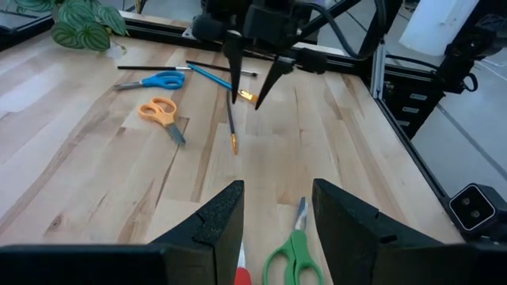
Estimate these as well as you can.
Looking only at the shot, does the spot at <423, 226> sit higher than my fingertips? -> No.
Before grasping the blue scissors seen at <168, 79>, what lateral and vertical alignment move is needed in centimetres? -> left 17.0, then up 0.9
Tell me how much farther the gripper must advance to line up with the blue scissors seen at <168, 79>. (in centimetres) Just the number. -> 37.8
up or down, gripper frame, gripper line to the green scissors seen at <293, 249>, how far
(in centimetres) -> down 12.9
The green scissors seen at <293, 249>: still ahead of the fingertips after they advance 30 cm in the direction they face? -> No.
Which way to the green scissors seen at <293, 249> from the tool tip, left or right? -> right
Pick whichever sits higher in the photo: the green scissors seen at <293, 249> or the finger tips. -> The finger tips.
